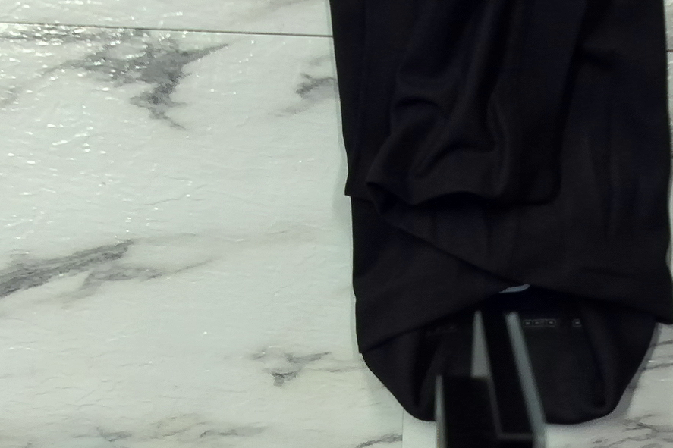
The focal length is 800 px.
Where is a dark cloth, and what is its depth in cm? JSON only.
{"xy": [496, 8], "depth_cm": 41.4}
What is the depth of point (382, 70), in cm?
44.5
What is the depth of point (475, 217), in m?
0.445
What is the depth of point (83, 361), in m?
0.499
